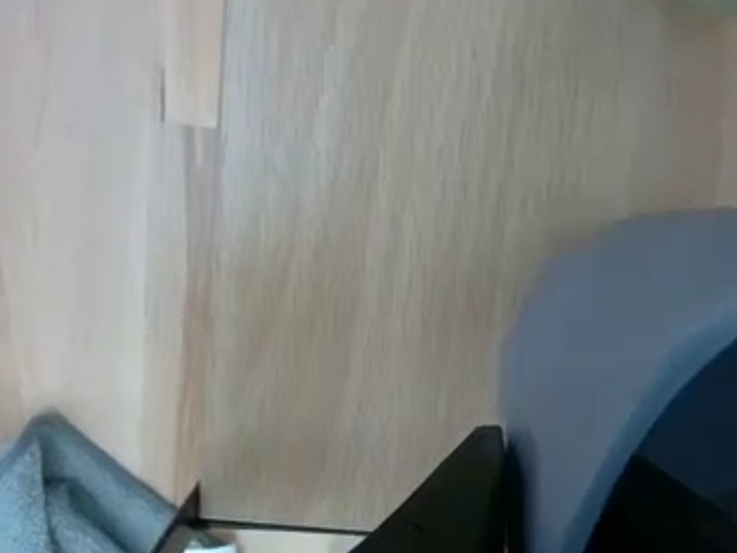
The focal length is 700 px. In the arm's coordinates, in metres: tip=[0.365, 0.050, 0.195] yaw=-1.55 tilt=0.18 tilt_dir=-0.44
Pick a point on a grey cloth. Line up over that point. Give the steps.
Grey cloth: pixel (56, 519)
Spot straight below the gripper: (492, 374)
Error right in the picture: about -0.172 m
Error up in the picture: about -0.093 m
Picture right, in the arm's axes = (cos(yaw), sin(yaw)) = (cos(-1.55), sin(-1.55)) = (0.021, -1.000)
Picture up, in the arm's axes = (-sin(yaw), cos(yaw)) = (1.000, 0.021)
Move = error right * picture right + error up * picture up = -0.172 * (0.021, -1.000) + (-0.093) * (1.000, 0.021) = (-0.097, 0.170) m
New position = tip + move = (0.365, 0.050) + (-0.097, 0.170) = (0.268, 0.220) m
Length of the move = sqrt((-0.097)^2 + 0.170^2) = 0.196 m
Lined up before moving (within 0.02 m)? 0.196 >= 0.02, so no
